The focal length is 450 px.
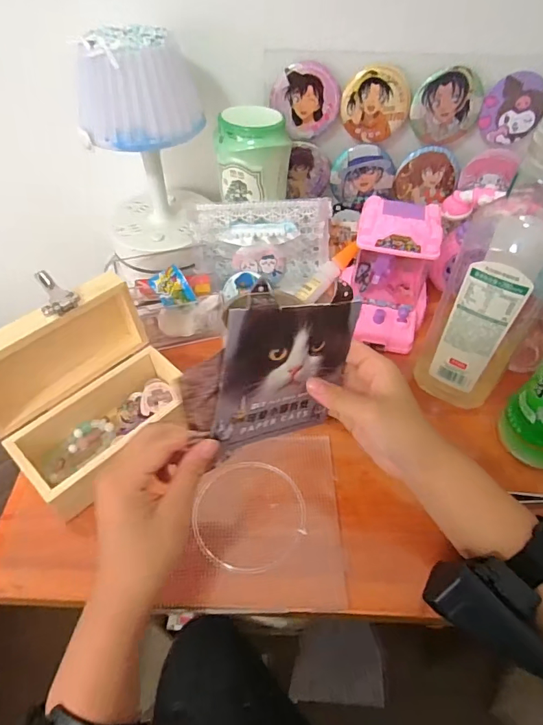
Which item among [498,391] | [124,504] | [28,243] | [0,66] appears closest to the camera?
[124,504]

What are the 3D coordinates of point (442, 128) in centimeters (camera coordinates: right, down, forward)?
(18.3, -25.0, 48.0)

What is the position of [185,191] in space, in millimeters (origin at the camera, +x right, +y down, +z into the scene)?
(-106, -212, 557)

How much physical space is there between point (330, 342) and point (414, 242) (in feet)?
0.50

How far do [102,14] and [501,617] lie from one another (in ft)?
3.13

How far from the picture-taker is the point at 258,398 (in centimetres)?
30.9

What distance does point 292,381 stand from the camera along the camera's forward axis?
324 mm

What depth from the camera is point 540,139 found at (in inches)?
10.86

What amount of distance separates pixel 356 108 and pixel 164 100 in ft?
0.67

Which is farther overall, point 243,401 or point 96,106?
point 96,106

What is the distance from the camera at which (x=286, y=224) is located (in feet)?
1.57

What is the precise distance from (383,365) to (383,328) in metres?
0.15

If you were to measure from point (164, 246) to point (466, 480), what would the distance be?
0.37 meters

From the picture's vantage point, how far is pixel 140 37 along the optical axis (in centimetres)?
38.4

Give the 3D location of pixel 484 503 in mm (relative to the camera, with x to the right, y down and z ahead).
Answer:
(144, 95, 304)

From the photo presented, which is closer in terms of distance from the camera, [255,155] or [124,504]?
[124,504]

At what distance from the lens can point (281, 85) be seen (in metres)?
0.47

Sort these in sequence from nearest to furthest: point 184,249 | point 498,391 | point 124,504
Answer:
1. point 124,504
2. point 498,391
3. point 184,249

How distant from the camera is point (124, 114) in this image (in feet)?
1.28

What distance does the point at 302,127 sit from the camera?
0.49 m

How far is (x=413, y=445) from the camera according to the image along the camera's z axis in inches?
12.69

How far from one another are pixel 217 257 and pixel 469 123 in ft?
1.00

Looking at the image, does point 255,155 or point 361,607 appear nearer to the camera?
point 361,607
